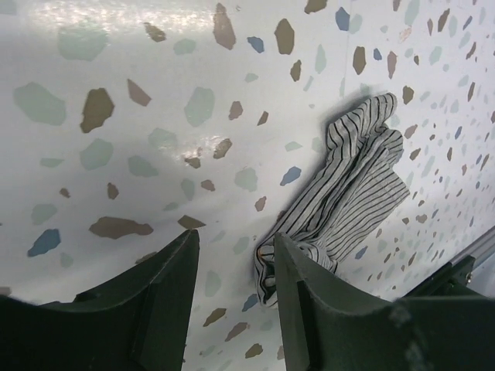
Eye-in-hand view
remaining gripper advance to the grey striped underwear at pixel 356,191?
0.074 m

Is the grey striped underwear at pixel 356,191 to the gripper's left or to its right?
right

